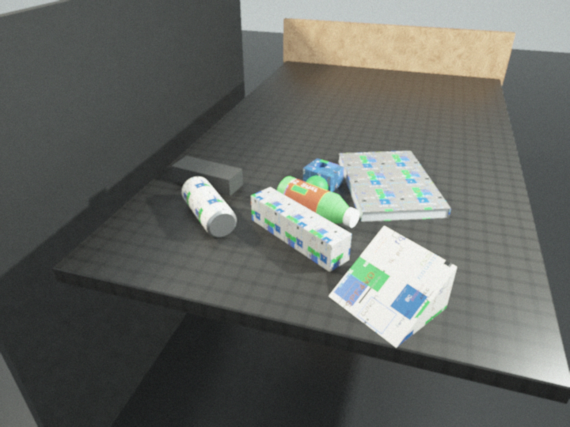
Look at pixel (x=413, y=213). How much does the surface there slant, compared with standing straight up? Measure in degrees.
1°.
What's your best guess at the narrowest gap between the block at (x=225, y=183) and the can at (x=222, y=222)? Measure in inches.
0.9 inches.
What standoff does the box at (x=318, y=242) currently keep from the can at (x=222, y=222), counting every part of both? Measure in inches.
1.5 inches.
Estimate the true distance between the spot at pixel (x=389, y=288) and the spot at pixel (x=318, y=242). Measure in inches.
5.0 inches.
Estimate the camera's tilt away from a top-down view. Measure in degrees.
57°.
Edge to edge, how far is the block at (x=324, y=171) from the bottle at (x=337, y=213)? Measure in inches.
2.1 inches.
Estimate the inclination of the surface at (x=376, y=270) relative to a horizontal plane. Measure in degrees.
34°.
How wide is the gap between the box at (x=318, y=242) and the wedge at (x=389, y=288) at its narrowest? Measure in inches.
1.4 inches.
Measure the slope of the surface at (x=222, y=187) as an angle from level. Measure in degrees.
90°.
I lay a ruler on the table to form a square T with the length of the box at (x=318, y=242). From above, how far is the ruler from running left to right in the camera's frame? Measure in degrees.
42°.
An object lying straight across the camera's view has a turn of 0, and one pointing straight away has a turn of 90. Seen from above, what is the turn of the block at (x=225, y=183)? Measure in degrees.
26°.
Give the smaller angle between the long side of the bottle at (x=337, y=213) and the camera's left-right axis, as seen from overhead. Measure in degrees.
38°.
